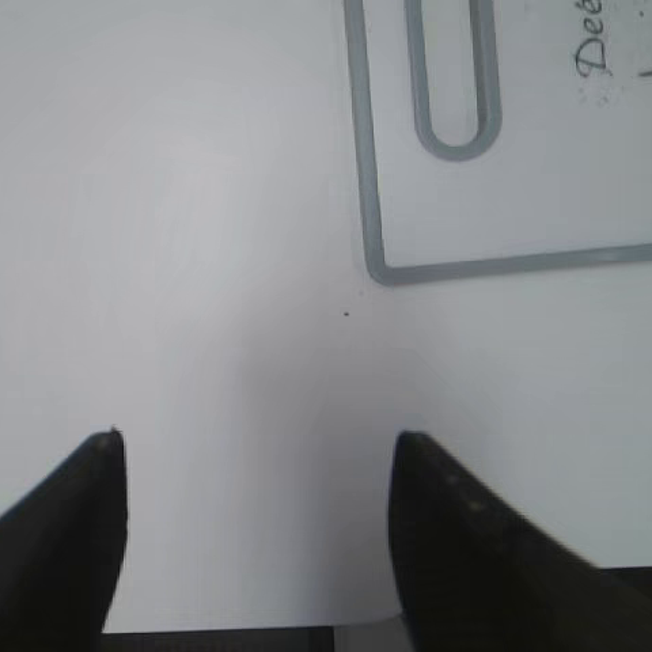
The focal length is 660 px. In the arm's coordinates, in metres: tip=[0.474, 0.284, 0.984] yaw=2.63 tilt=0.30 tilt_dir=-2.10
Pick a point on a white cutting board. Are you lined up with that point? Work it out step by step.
White cutting board: at (577, 173)
Where the gripper would land: (248, 345)
Error right in the picture ≈ 0.154 m
Error up in the picture ≈ 0.084 m
Picture right, in the arm's axes = (cos(yaw), sin(yaw)) = (cos(2.63), sin(2.63)) = (-0.872, 0.490)
Picture up, in the arm's axes = (-sin(yaw), cos(yaw)) = (-0.490, -0.872)
Move = error right · picture right + error up · picture up = 0.154 · (-0.872, 0.490) + 0.084 · (-0.490, -0.872) = (-0.175, 0.002) m
New position = tip + move = (0.474, 0.284) + (-0.175, 0.002) = (0.299, 0.286) m
Distance to move = √((-0.175)² + 0.002²) = 0.175 m
Lined up (within 0.02 m)? 0.175 ≥ 0.02, so no
